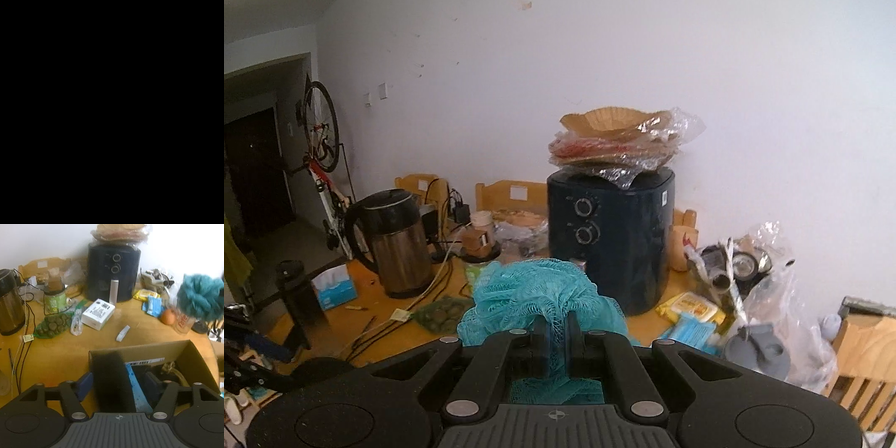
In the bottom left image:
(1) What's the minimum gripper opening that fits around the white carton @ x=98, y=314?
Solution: 9.4 centimeters
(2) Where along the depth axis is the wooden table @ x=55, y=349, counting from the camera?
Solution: 45.8 centimeters
